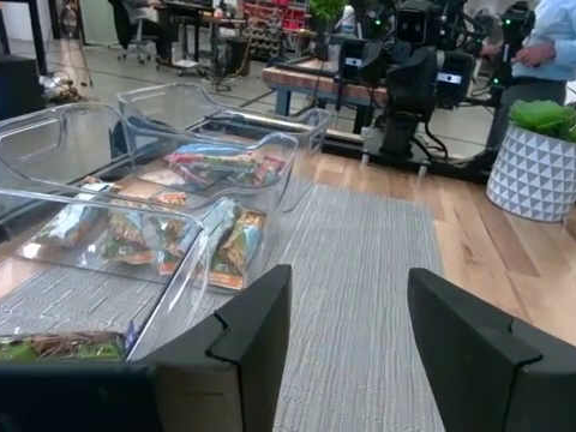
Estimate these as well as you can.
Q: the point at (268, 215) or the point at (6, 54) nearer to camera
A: point at (268, 215)
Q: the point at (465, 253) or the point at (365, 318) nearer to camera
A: point at (365, 318)
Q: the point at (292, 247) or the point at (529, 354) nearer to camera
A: point at (529, 354)
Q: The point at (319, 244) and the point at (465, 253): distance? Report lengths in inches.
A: 7.1
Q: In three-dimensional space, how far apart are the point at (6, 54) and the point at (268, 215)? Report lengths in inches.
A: 135.1
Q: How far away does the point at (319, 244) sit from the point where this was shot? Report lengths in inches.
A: 17.2
